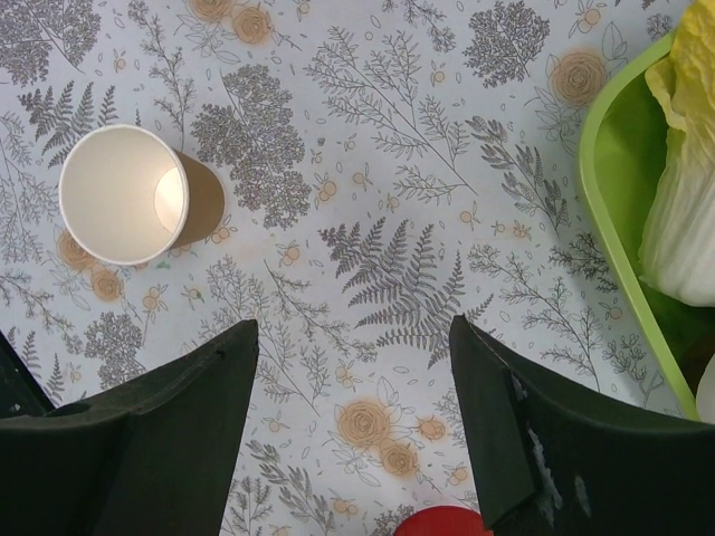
Estimate the camera's range to the paper cup at <137, 200>. A rough figure will do. The paper cup at <137, 200> has a depth from the camera of 34 cm.
Estimate the camera's range to the red cup at <440, 519>. A rough figure will do. The red cup at <440, 519> has a depth from the camera of 35 cm.
Estimate the camera's range to the green bowl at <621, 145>. A rough figure will do. The green bowl has a depth from the camera of 31 cm.
Would you say the green bowl is left or right of the gripper? The side of the gripper that the green bowl is on is the right.
side-to-side offset of the paper cup at <137, 200> from fingertips
A rough figure will do. The side offset from the fingertips to the paper cup at <137, 200> works out to 17 cm to the left.
Sideways adjustment for the red cup at <440, 519>? A rough figure will do. The lateral move that lines the hand up with the red cup at <440, 519> is 7 cm to the right.
